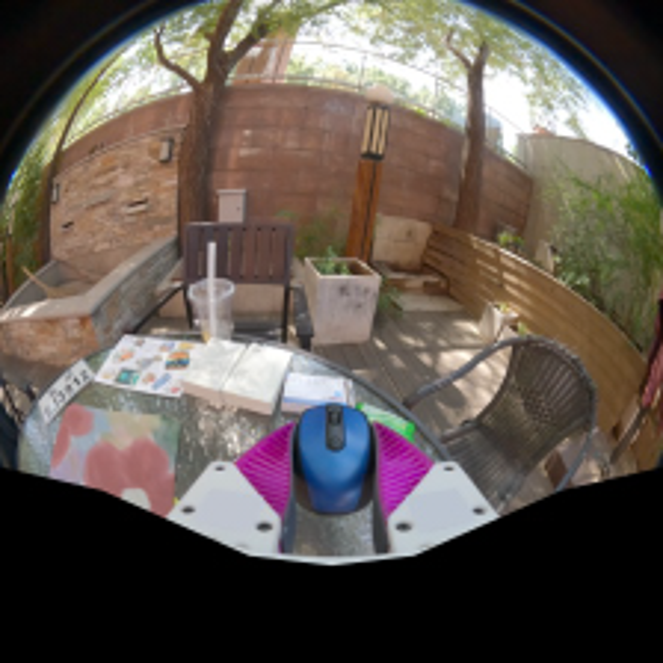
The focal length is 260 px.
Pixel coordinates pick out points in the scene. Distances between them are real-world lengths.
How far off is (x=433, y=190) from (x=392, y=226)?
95.2 centimetres

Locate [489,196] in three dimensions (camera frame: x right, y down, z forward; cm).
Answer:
(260.7, -220.9, 324.0)

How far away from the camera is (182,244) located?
98.07 inches

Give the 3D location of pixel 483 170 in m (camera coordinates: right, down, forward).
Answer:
(2.439, -2.574, 2.984)

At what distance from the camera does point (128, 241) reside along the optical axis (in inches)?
89.65

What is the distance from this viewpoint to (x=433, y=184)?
10.147ft

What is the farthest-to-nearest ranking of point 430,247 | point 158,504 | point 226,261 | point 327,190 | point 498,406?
point 430,247 → point 327,190 → point 226,261 → point 498,406 → point 158,504

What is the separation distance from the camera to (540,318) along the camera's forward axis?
1.742 m

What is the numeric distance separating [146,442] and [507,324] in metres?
2.651

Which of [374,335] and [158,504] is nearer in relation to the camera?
[158,504]

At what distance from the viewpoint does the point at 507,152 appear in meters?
2.818

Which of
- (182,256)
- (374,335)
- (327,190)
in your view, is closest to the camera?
(374,335)

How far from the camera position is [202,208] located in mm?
2474

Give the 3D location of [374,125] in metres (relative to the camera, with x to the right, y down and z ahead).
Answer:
(0.337, -1.622, 1.543)

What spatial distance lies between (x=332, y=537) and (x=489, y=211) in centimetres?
467.2

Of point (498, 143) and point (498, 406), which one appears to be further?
point (498, 143)

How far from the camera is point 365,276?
161.4 centimetres

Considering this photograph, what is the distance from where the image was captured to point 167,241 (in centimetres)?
222.8

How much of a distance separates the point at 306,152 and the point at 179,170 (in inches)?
59.84

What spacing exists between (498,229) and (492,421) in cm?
412.4

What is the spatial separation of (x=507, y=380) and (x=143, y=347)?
3.363 ft

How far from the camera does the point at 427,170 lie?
2959 mm

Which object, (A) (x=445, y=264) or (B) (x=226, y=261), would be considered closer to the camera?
(B) (x=226, y=261)
